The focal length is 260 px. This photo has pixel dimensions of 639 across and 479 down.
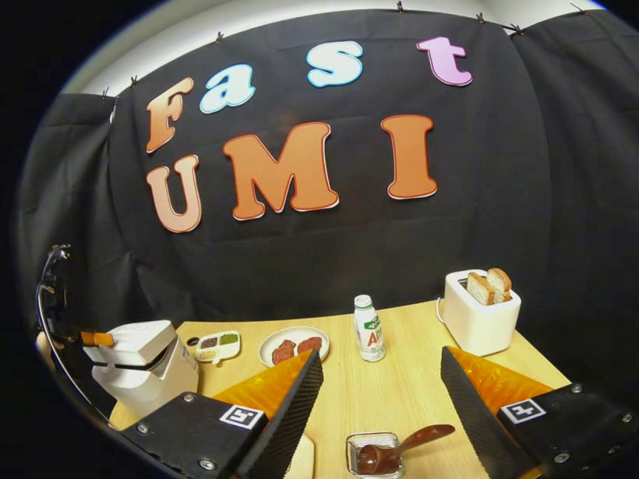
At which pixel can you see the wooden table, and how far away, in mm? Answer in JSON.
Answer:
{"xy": [374, 392], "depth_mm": 409}

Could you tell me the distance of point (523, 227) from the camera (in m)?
0.713

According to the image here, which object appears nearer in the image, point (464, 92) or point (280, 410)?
point (280, 410)

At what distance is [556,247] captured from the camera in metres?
0.628

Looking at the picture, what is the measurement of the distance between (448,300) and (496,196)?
19.34 inches

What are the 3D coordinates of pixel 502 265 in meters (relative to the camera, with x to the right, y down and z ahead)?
(0.690, 0.114, 0.769)

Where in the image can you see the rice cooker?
(141, 365)

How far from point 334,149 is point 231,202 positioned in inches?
16.17

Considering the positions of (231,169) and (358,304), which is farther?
(231,169)

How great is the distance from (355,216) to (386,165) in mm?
214

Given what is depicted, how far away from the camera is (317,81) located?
694mm

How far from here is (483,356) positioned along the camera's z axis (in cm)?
40.6

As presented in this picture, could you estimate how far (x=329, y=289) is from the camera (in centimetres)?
89.8

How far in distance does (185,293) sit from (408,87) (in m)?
1.294

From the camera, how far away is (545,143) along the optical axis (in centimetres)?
59.6

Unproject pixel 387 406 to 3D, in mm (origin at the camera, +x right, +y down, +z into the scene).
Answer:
(104, 359, 360)

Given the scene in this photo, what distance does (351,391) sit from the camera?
43.1 cm

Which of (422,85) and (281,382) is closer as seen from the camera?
(281,382)

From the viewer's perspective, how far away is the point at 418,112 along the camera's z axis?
2.222 feet
